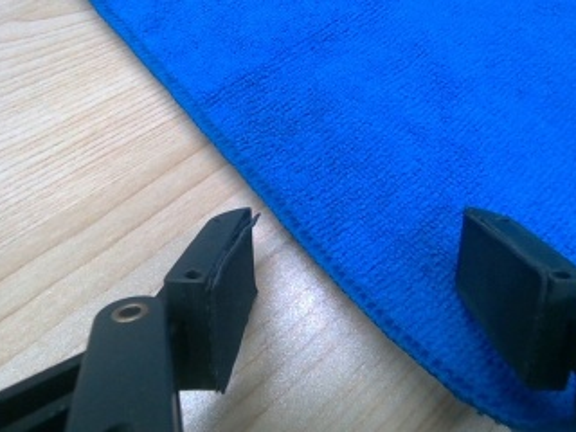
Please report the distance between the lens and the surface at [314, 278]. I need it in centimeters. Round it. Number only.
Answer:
11
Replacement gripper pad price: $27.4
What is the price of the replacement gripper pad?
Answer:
$27.4
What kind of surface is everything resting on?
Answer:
A light wood-grain surface
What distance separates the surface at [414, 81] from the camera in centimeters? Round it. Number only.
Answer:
14
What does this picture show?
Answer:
A bright blue cloth lies on a light wood-grain surface, with the two dark jaws of a gripper visible at the bottom of the view.
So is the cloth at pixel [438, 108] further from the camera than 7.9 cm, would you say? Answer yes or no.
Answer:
Yes
